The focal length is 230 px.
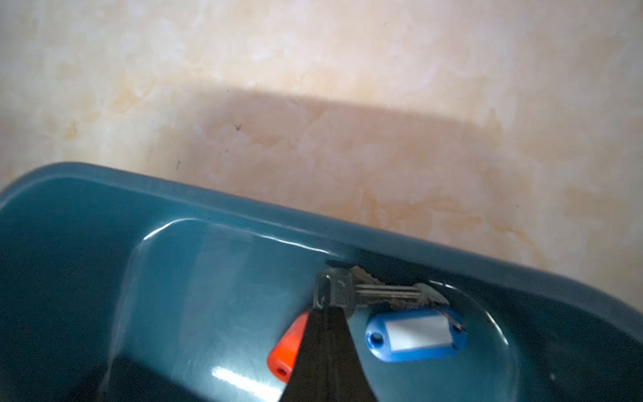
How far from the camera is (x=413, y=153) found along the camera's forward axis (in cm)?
12.8

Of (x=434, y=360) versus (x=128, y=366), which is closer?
(x=434, y=360)

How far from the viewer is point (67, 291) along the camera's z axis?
0.115 meters

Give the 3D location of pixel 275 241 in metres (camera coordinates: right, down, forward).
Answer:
(-0.028, 0.024, 0.131)

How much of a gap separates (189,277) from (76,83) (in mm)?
174

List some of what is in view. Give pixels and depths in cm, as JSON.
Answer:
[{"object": "blue tag", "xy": [414, 334], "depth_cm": 10.6}, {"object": "silver key", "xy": [335, 292], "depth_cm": 10.8}]

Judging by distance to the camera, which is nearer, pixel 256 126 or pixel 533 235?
pixel 533 235

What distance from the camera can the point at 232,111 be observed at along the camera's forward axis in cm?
15.0

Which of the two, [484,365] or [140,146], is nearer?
[484,365]

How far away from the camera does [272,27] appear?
0.150 m

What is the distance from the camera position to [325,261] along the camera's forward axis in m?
0.127

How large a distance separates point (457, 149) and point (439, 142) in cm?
1.0

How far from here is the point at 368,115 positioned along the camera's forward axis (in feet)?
0.441

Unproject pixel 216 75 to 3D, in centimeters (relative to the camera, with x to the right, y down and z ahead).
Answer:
(-7.4, -7.8, 15.4)

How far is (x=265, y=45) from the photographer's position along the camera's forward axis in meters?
0.150

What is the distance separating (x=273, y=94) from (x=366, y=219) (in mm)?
94

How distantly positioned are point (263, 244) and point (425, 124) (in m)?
0.113

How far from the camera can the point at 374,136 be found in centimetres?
13.2
